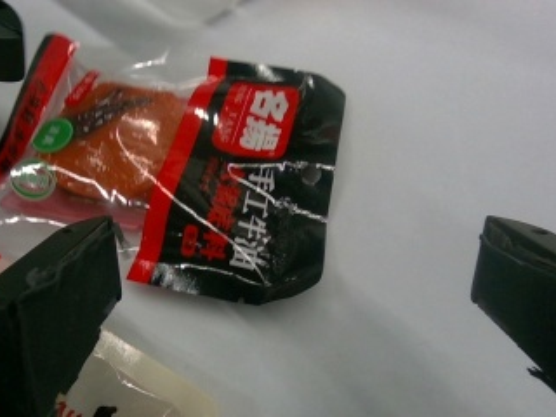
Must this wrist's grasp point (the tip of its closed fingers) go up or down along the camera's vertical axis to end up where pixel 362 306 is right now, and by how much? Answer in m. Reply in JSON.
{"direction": "down", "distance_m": 0.030}

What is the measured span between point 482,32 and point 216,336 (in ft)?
0.698

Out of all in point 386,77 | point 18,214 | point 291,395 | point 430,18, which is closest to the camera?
point 291,395

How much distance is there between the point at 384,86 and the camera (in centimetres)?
19.4

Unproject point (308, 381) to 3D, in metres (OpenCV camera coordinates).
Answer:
(0.010, 0.059, 0.129)

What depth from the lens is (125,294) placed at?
0.143 m

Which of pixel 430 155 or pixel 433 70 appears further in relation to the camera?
pixel 433 70

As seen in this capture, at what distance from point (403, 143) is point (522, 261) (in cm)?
10.8

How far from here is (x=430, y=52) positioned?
205mm

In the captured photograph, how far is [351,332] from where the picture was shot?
13.6 cm

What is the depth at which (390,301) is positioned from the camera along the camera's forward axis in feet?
0.465

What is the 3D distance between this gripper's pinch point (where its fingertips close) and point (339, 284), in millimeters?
44

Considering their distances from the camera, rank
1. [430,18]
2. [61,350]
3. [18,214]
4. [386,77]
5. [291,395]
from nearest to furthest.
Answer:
[61,350]
[291,395]
[18,214]
[386,77]
[430,18]

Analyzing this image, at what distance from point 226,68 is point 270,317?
4.67 inches

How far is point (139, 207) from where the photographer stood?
141mm

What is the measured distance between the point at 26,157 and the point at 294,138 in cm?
10.9

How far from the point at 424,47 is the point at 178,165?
15.0cm

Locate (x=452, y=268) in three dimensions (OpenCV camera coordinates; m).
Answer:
(0.067, 0.023, 0.148)

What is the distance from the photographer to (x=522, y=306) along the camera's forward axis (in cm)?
7.7

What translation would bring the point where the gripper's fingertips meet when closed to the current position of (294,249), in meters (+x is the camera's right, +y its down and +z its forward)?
(0.002, 0.009, 0.026)

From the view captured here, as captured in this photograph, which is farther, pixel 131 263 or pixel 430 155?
pixel 430 155

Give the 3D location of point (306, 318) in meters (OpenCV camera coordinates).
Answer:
(0.010, 0.040, 0.139)

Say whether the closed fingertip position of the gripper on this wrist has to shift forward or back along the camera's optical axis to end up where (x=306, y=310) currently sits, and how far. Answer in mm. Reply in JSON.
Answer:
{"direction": "forward", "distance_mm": 28}

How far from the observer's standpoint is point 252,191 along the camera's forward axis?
15.1 cm

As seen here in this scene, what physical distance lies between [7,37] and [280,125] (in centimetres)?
10.4

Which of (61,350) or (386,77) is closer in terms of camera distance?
(61,350)

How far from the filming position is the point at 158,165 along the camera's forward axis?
14.7 centimetres
